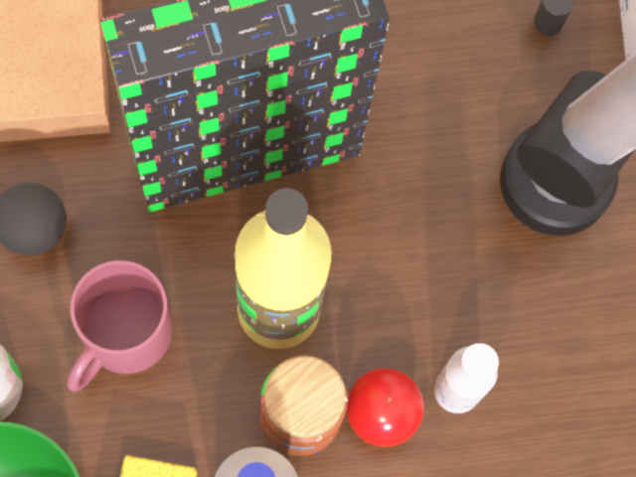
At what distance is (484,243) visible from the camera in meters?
1.281

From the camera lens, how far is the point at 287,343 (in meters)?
1.223

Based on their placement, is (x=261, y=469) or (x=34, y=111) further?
(x=34, y=111)

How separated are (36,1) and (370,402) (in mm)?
488

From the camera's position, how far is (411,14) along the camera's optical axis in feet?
4.413

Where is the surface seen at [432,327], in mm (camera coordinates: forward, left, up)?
(1255, -106, -82)

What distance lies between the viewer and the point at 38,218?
3.944ft

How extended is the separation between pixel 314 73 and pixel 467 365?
269 mm

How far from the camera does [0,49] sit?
4.131ft

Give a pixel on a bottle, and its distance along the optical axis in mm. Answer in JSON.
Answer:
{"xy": [281, 271], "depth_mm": 1038}

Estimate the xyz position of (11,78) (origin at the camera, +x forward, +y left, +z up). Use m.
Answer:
(1.251, 0.282, 0.148)

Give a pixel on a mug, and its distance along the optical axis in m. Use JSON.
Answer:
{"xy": [118, 321], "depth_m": 1.239}

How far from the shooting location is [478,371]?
3.651 ft

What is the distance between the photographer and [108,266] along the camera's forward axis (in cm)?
117.2

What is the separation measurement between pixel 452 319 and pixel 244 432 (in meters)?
0.218

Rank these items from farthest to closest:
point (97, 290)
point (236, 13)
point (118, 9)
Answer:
1. point (118, 9)
2. point (97, 290)
3. point (236, 13)

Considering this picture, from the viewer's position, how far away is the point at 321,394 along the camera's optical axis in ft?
3.683

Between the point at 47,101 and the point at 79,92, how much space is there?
30mm

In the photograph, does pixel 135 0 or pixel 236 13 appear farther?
pixel 135 0
